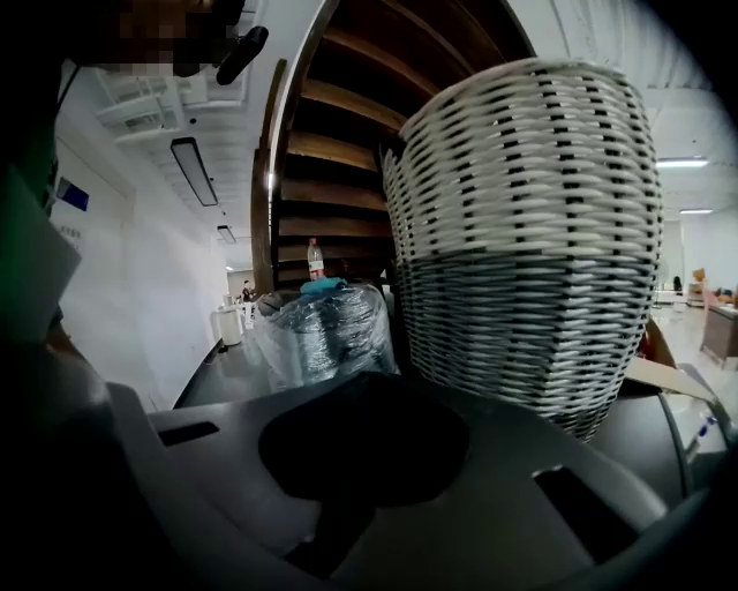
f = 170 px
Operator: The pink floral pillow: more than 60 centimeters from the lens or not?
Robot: I can't answer that: there isn't a pink floral pillow in the photo.
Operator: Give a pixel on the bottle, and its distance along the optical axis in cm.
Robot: [314, 260], 75.0 centimeters
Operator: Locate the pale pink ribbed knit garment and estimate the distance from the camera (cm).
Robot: This photo doesn't show any pale pink ribbed knit garment.
